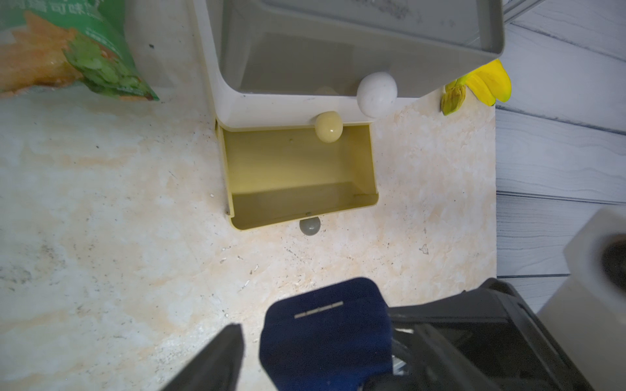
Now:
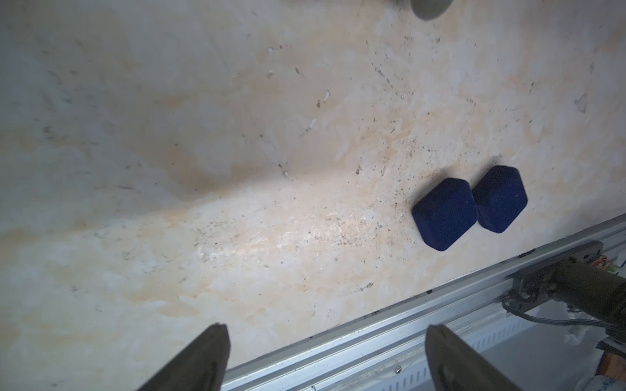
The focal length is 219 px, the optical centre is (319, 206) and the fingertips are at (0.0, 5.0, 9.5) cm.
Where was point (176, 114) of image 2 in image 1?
[161, 289]
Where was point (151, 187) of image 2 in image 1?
[134, 335]
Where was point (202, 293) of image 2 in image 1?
out of view
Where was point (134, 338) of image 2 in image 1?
out of view
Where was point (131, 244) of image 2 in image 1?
[110, 376]
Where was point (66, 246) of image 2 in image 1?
[63, 382]
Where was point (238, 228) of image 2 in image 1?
[188, 355]
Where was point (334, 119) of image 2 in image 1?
[261, 279]
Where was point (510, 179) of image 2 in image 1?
[383, 299]
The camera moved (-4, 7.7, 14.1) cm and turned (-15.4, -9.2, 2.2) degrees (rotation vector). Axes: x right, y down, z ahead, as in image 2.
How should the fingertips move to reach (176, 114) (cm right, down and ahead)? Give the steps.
In image 1: (161, 289)
Lens distortion: small, but non-square pixels can throw off triangulation
Depth ≈ 14.1 cm
Right of the camera ≈ -9.3 cm
Down from the camera ≈ -5.6 cm
Offset = (right, down, depth) - fingertips = (-9.3, -5.6, 14.1) - (0.0, 5.0, 9.5) = (-9.3, -10.6, 4.6) cm
Is that point where the fingertips would close? no
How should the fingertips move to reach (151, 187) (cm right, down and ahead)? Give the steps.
In image 1: (134, 335)
Lens distortion: small, but non-square pixels can throw off triangulation
Depth ≈ 14.7 cm
Right of the camera = (x - centre x) · depth / focal length = (151 - 319) · 14.7 / 219 = -11.3 cm
Down from the camera = (y - centre y) · depth / focal length = (187 - 206) · 14.7 / 219 = -1.3 cm
Offset = (right, down, depth) - fingertips = (-11.3, -1.3, 14.7) - (0.0, 5.0, 9.5) = (-11.3, -6.3, 5.2) cm
Is that point where the fingertips would close? no
